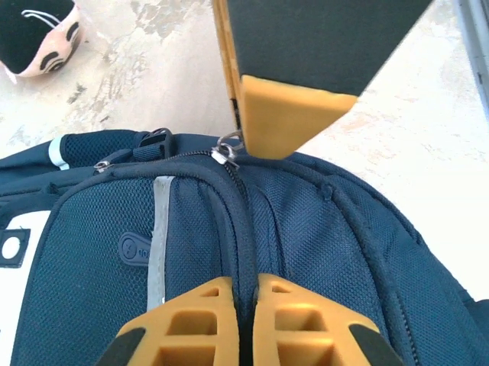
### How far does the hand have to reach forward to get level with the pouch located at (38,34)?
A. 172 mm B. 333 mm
B

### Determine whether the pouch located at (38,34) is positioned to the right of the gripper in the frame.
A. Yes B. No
B

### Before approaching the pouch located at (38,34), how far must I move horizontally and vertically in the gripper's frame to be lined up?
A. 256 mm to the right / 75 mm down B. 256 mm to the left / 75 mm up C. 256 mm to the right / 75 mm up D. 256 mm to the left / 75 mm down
B

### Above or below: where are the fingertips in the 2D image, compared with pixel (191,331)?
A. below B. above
B

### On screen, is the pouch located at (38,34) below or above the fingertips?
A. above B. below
A

